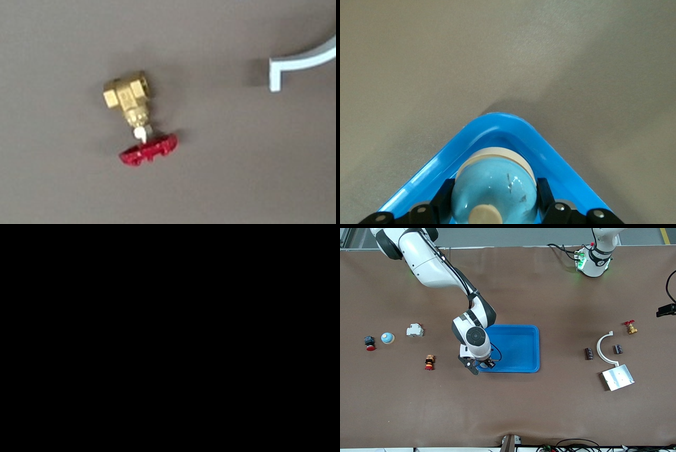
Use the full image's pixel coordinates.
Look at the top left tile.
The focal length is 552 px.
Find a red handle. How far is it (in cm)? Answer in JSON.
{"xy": [149, 151], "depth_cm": 46.5}
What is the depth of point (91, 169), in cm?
51.5
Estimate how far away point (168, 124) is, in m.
0.497
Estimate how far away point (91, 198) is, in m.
0.526
